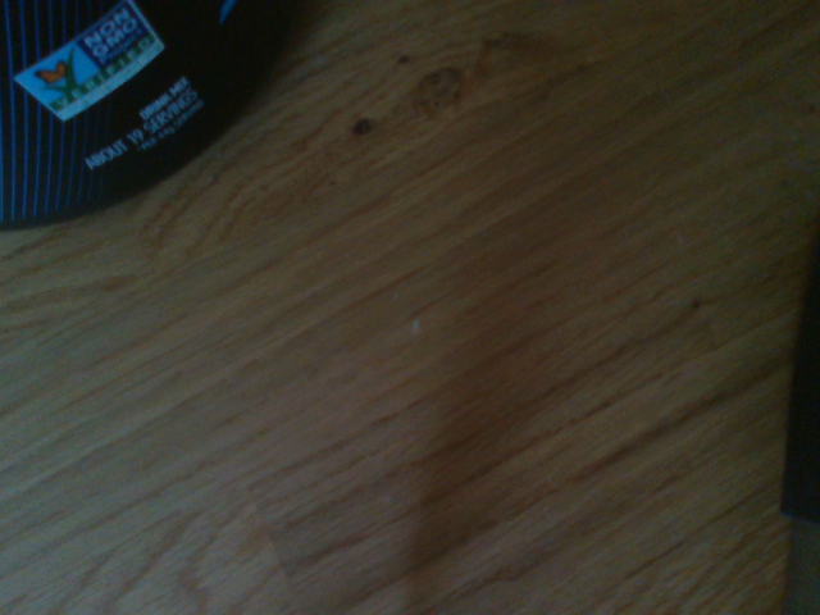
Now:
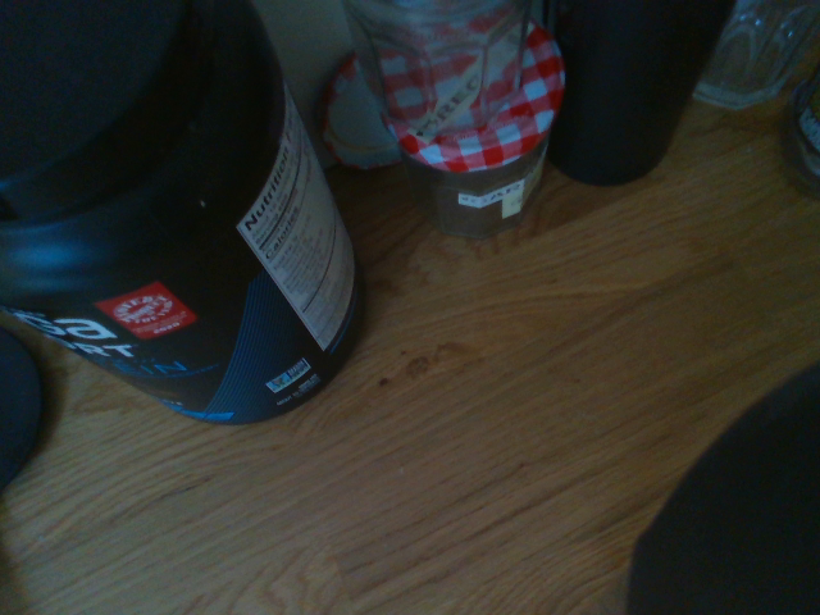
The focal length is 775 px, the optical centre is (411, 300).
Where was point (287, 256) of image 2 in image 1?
out of view
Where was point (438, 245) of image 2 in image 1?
out of view
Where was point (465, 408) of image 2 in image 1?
[557, 180]
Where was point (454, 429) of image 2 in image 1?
[532, 230]
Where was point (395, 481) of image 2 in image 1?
[402, 350]
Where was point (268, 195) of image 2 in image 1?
out of view
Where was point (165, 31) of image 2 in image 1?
out of view
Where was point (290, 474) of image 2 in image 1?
[151, 345]
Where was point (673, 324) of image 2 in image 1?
out of view
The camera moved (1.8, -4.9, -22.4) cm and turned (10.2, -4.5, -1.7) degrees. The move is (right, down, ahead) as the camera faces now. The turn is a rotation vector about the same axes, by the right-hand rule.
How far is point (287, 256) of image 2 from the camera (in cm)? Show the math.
Match in image 1: out of view, so can't triangulate
Depth ≈ 28.4 cm
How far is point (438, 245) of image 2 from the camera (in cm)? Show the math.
Match in image 1: out of view, so can't triangulate
Depth ≈ 42.5 cm
